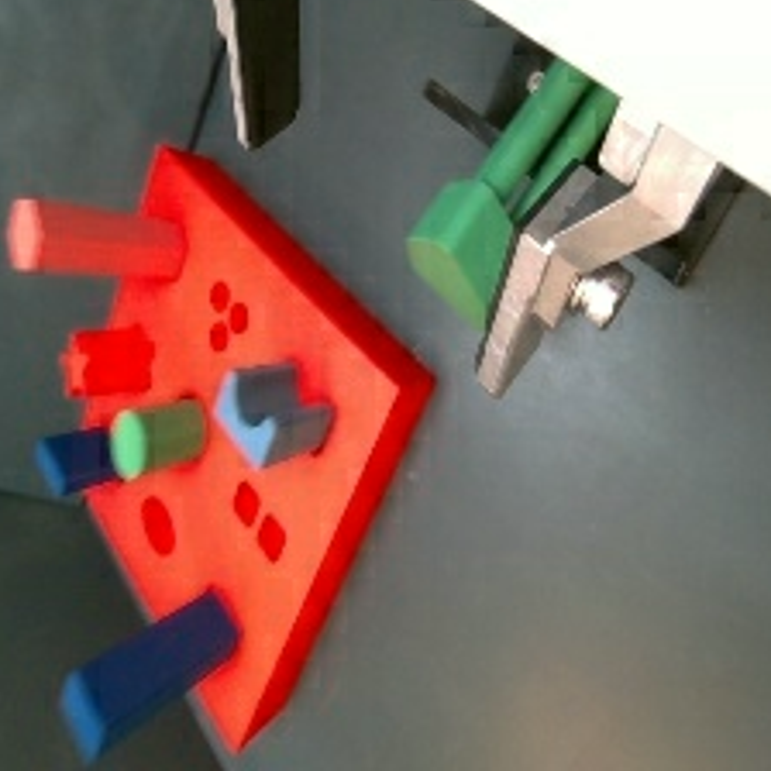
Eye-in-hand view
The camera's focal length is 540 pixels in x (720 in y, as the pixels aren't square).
<question>How long is the green cylinder at <149, 438> in actual size? (in cm) Format: JSON</question>
<answer>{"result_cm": 5.9}</answer>
